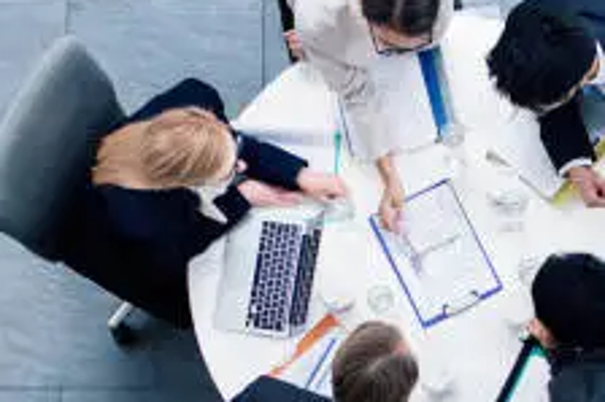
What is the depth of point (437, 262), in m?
3.023
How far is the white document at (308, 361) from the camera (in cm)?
301.4
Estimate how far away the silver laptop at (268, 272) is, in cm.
303.1
